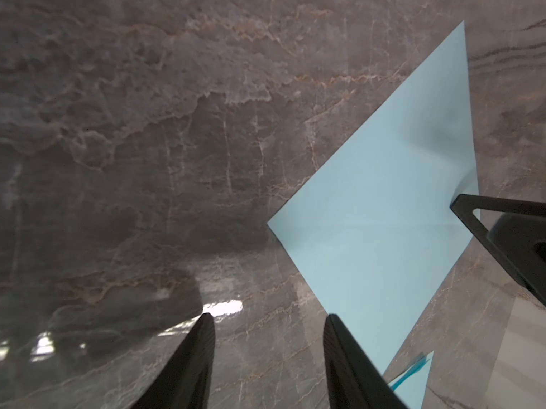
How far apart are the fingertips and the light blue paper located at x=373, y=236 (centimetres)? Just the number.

9.6

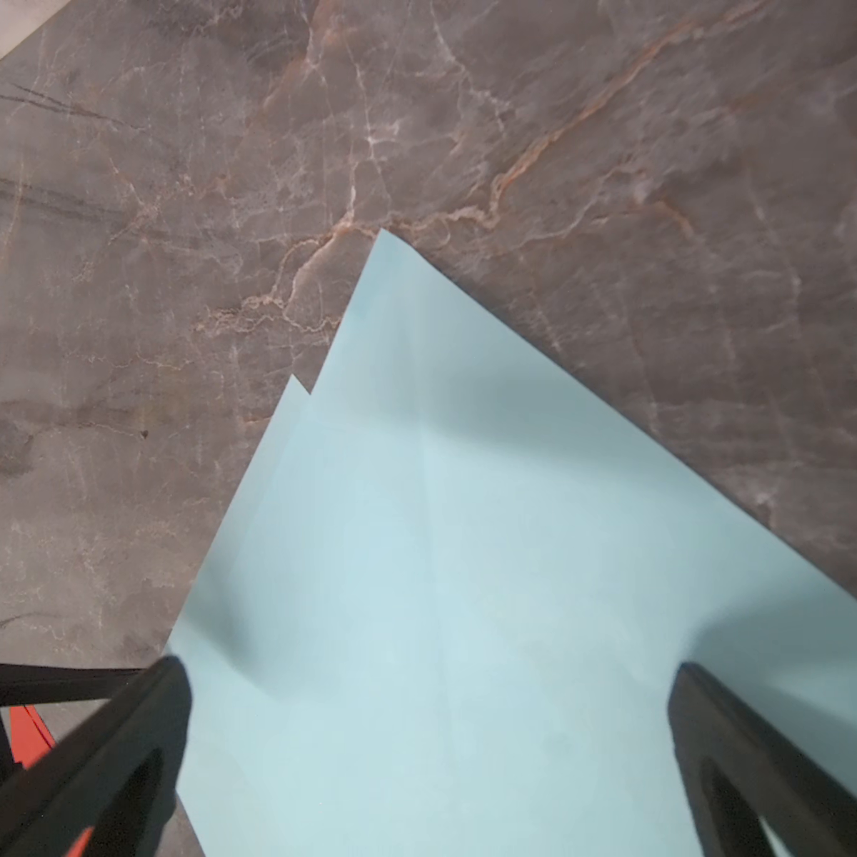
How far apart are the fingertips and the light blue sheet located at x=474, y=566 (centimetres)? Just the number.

3.1

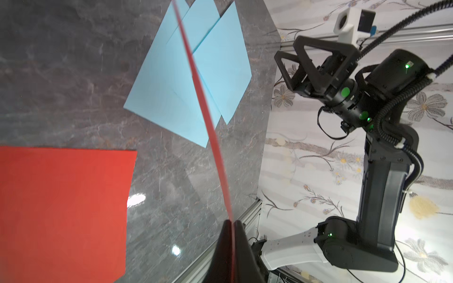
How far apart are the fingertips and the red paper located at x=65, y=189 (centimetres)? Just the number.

20.2

